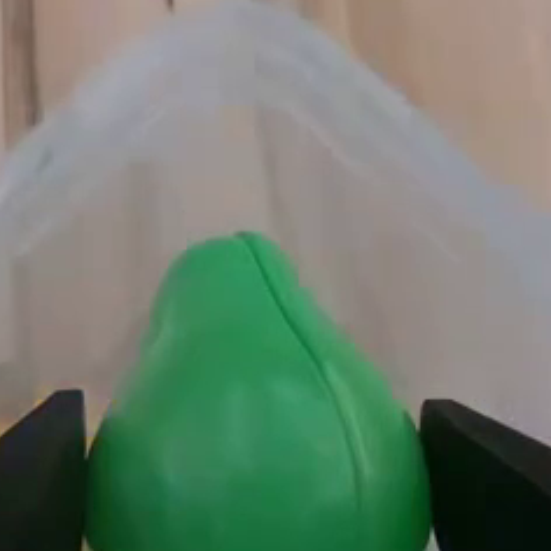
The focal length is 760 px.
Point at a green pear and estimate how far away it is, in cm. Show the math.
Location: (250, 449)
Edges: (109, 409), (425, 547)
Apparent span = sqrt((425 - 109)**2 + (547 - 409)**2) = 345 px
Real span ~ 4.4 cm
Distance = focal length * real span / apparent span = 760 * 4.4 / 345 = 9.7 cm
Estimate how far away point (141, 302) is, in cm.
19.5
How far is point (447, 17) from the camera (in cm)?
20.1
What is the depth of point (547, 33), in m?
0.199
